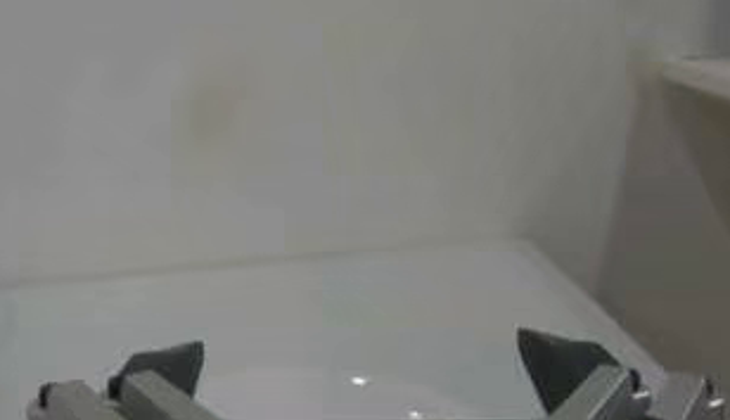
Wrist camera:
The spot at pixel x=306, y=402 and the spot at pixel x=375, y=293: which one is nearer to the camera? The spot at pixel x=306, y=402, it seems.
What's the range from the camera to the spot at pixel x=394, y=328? Close to 59.2cm.
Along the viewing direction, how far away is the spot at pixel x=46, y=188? Estimated at 65.1cm.
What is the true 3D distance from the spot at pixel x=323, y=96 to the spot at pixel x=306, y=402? About 29.2cm apart.
